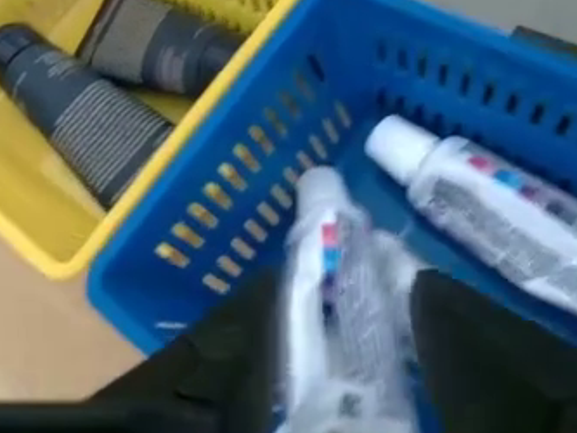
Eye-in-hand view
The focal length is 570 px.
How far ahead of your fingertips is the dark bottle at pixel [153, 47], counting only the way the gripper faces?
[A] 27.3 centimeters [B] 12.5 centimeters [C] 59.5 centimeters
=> B
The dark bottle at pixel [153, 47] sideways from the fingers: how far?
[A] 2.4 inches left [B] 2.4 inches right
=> A
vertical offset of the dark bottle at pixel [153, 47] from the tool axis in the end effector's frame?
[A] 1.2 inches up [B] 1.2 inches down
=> A
